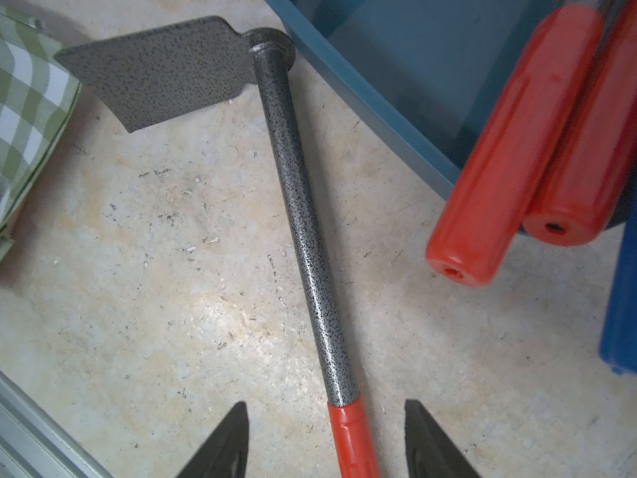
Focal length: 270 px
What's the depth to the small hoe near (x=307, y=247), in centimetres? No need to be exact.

I'd say 17 cm.

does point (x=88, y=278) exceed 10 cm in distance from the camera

Yes

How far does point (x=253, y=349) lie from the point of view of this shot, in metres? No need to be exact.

About 0.21 m from the camera.

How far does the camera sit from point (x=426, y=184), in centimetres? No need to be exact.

19 cm, roughly.

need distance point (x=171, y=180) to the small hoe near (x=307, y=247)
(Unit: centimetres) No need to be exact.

It comes to 13 cm.

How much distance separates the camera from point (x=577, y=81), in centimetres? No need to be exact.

Maybe 10 cm.

